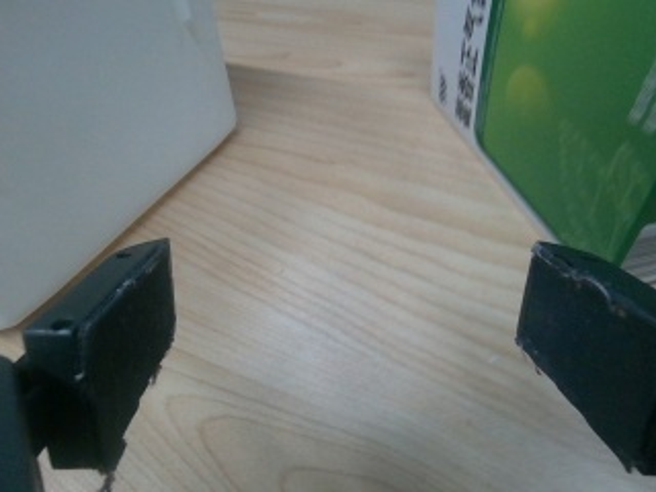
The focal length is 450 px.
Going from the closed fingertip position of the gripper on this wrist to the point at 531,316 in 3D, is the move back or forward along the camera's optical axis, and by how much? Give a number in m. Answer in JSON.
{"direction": "back", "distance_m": 0.020}

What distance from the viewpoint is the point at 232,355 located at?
149mm

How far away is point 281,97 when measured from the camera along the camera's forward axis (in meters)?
0.266

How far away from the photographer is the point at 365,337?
0.494 ft

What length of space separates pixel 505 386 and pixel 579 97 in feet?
0.290

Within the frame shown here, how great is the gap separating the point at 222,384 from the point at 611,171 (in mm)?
133

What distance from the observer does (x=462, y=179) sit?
0.201 meters

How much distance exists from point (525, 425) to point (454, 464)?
0.078ft

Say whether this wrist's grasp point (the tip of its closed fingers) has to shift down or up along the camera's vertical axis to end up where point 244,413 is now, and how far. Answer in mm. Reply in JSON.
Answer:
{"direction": "down", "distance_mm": 45}

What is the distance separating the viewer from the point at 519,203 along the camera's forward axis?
183 mm

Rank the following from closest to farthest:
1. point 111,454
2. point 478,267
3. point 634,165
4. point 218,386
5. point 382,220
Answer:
point 111,454
point 634,165
point 218,386
point 478,267
point 382,220

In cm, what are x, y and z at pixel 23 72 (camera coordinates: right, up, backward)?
(-9.3, 5.3, -13.0)

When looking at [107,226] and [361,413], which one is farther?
[107,226]

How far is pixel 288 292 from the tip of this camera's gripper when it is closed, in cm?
5.7

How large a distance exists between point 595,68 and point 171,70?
15.1 centimetres

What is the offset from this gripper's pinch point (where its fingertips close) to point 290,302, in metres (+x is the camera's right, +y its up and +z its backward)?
(-0.016, -0.014, -0.050)

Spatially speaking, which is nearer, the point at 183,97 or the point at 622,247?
the point at 622,247

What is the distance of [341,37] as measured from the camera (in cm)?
31.7

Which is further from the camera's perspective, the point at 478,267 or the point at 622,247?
the point at 478,267

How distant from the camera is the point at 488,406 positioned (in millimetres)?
132

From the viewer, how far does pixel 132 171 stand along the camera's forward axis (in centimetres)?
18.1

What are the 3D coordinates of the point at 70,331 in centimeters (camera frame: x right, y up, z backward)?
(-3.5, -1.2, -5.8)

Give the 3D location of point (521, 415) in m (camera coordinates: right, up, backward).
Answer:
(0.055, -0.048, -0.130)

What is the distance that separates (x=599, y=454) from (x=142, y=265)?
0.125m

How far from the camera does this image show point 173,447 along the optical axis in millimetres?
130

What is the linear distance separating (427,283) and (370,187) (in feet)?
0.193

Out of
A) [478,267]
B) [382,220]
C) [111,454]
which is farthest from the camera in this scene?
[382,220]
